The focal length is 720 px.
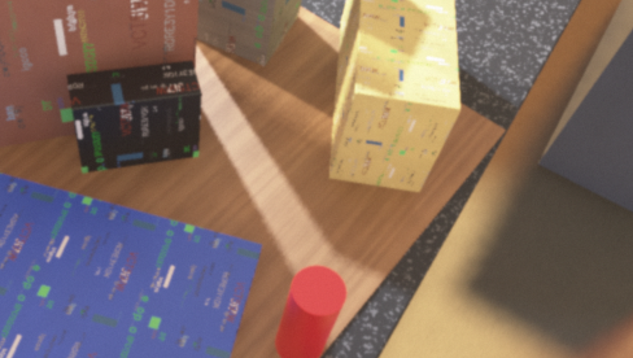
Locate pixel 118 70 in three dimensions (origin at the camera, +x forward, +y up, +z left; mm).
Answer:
(472, 73, 133)

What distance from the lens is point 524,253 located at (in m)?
1.539

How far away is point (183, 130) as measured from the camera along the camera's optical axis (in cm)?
49.8

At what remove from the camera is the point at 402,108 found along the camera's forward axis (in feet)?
1.548

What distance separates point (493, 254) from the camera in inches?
59.98

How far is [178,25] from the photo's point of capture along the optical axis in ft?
1.554

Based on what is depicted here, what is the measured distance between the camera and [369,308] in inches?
18.98

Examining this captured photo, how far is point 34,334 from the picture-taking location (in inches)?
16.27

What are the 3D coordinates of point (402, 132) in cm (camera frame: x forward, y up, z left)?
(49.1, 3.1, -5.7)

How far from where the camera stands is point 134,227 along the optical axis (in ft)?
1.536

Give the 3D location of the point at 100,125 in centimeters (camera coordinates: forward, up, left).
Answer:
(46.7, 3.6, 14.4)

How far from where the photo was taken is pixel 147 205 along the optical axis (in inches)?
19.53
